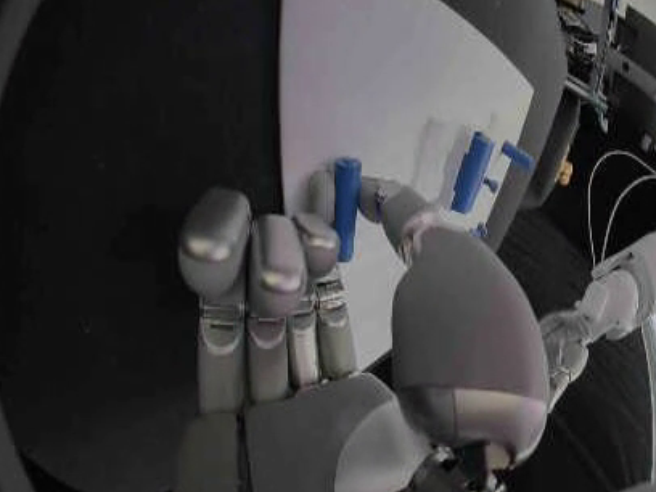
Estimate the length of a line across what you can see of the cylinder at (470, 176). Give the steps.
Physical span ≈ 6.2 cm
Endpoints: (459, 213), (485, 133)
Apparent span = √((485 - 459)² + (213 - 133)²) = 84 px
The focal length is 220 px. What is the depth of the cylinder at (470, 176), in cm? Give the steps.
Distance from the camera = focal length × physical span / apparent span = 220 × 6.2 / 84 = 16.2 cm
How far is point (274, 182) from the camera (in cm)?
10.5
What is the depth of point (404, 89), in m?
0.117
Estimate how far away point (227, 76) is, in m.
0.067
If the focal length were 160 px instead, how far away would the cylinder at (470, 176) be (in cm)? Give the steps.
Distance from the camera = focal length × physical span / apparent span = 160 × 6.2 / 84 = 11.8 cm
